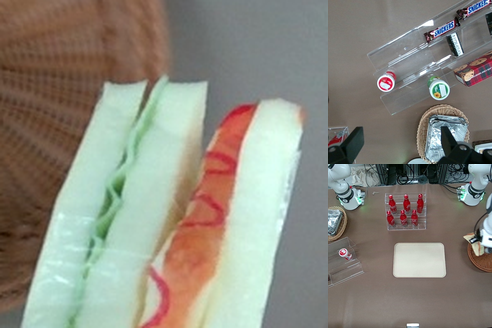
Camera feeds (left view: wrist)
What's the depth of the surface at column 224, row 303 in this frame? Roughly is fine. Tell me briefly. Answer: It's about 0.12 m away.
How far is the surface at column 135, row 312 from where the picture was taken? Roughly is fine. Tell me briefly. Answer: Approximately 0.12 m.
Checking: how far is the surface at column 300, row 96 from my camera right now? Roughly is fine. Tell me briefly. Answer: Somewhere near 0.40 m.
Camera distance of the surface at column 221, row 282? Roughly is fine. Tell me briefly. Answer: Around 0.12 m.
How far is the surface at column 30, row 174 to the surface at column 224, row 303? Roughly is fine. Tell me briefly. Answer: I'd say 0.32 m.
